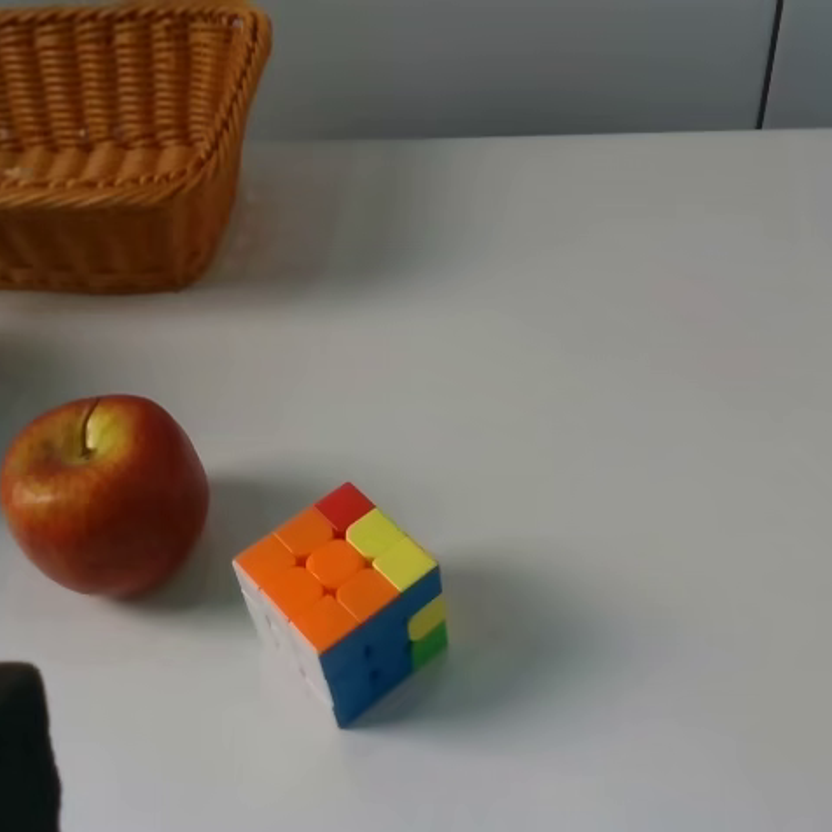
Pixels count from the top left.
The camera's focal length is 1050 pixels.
Compare the depth of the colourful puzzle cube and the orange wicker basket. Which is farther?
the orange wicker basket
width of the colourful puzzle cube?
6.4 cm
